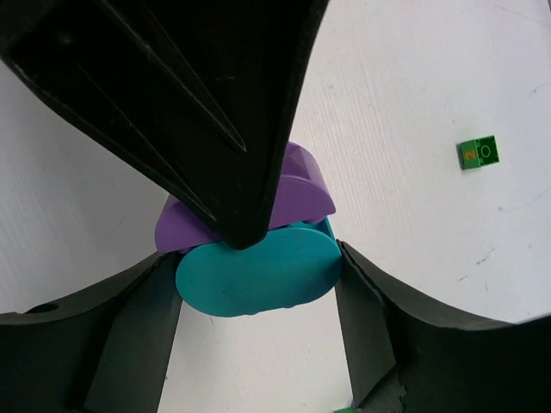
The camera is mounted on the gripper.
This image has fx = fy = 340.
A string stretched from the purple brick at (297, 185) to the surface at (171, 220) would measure 0.04 meters.
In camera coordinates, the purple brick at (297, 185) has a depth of 0.11 meters.
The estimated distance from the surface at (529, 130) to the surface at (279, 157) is 0.48 meters.
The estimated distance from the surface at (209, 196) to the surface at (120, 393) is 0.06 meters.
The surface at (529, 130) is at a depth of 0.43 meters.
